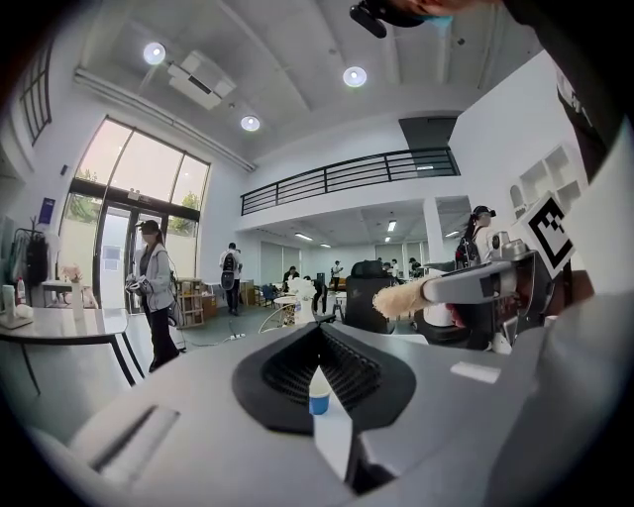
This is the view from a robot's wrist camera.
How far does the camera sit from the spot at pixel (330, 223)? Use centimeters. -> around 479.3cm
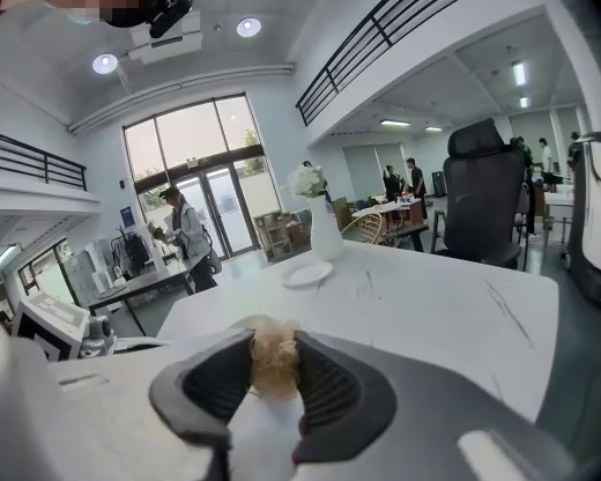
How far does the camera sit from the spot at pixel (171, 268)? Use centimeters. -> around 130.7cm
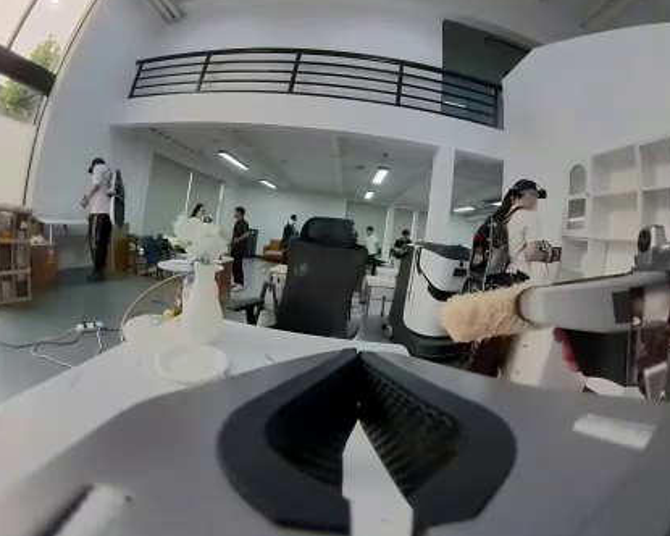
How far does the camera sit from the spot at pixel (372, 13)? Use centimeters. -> around 256.7cm
